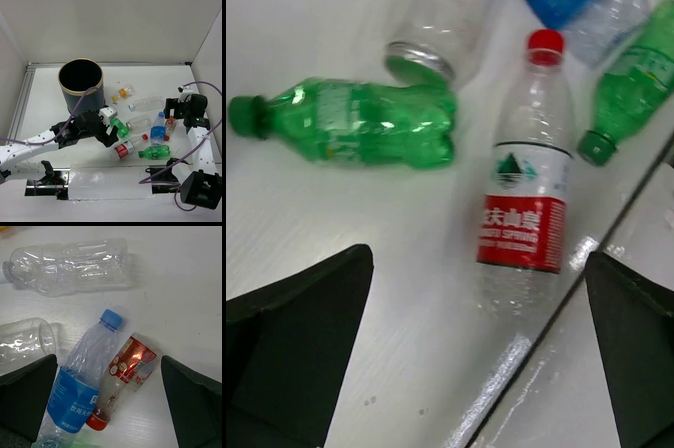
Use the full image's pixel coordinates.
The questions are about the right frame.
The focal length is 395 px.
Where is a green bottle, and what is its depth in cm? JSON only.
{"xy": [346, 121], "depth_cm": 25.7}
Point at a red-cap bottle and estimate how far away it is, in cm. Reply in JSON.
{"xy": [526, 193], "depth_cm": 27.6}
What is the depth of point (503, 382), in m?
0.321
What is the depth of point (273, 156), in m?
0.297
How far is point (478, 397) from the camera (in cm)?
31.5
